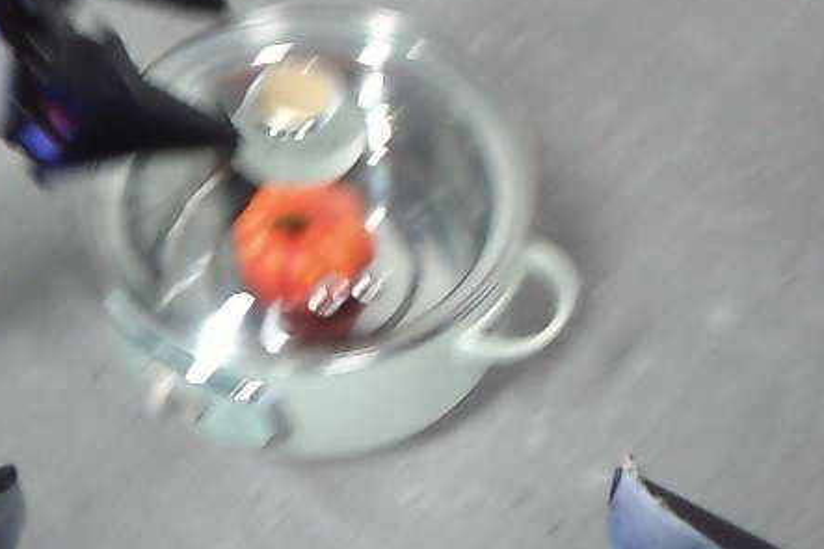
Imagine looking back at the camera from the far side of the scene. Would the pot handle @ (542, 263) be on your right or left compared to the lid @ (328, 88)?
Left.

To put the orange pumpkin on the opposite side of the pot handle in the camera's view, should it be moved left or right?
Right.

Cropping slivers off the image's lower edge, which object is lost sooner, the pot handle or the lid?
The pot handle.

